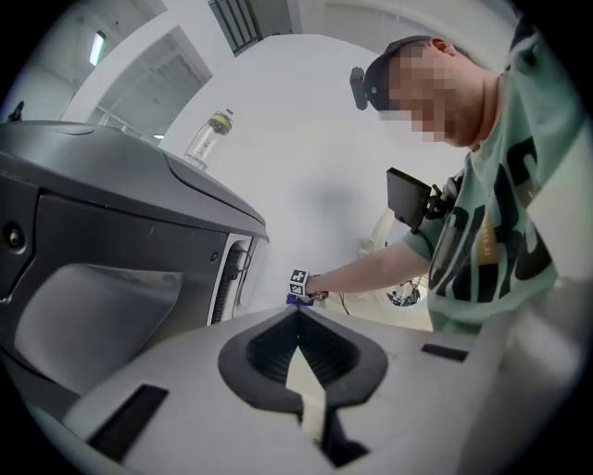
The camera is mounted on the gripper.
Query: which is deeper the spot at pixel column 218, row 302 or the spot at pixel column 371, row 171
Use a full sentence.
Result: Of the two, the spot at pixel column 218, row 302 and the spot at pixel column 371, row 171, the farther is the spot at pixel column 371, row 171.
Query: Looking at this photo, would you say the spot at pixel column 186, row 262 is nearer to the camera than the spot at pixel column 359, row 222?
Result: Yes
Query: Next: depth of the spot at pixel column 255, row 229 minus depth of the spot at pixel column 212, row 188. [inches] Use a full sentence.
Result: From the viewpoint, the spot at pixel column 255, row 229 is farther than the spot at pixel column 212, row 188 by approximately 4.4 inches.
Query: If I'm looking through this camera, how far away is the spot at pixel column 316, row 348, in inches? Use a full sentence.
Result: The estimated depth of the spot at pixel column 316, row 348 from the camera is 3.2 inches.
